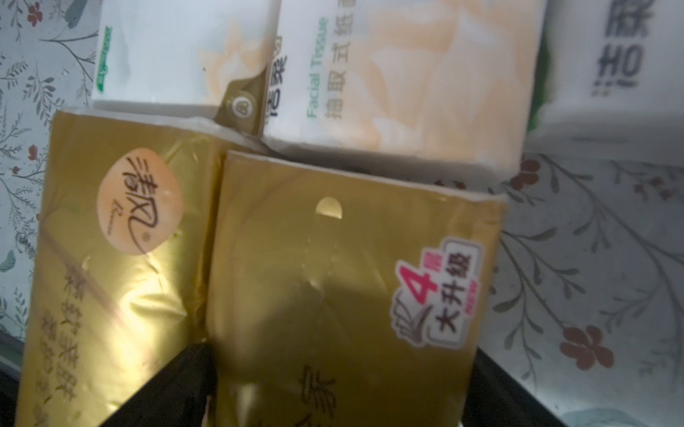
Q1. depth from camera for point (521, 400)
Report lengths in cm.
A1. 7.2 centimetres, roughly.

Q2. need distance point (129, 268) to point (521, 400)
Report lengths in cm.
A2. Roughly 11.8 centimetres.

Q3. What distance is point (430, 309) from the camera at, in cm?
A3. Roughly 6.9 centimetres from the viewpoint.

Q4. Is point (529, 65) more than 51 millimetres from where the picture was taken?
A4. yes

